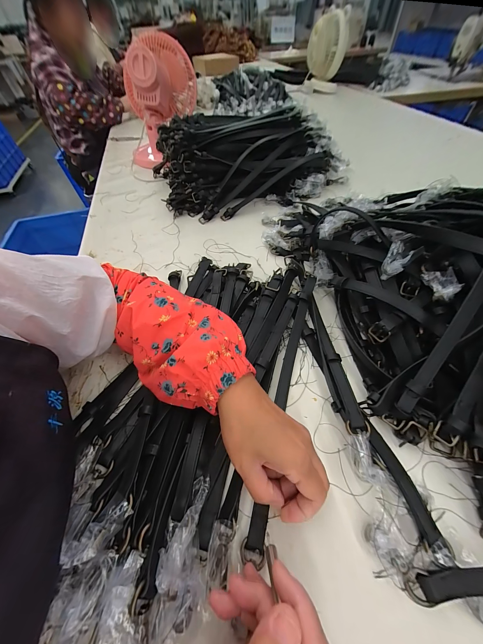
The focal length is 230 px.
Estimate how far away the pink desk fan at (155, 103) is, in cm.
65.2
